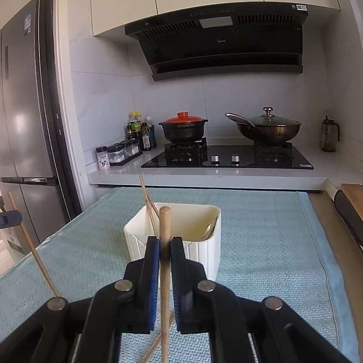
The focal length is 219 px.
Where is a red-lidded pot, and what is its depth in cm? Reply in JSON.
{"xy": [183, 127], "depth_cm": 99.7}
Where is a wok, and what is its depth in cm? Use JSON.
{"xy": [268, 128], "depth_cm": 80.0}
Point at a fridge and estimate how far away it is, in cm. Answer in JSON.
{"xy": [21, 109], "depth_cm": 96.5}
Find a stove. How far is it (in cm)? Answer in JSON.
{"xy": [223, 159], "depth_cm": 93.3}
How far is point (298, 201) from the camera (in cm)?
60.9
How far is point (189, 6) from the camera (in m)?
0.724
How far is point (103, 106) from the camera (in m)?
1.095
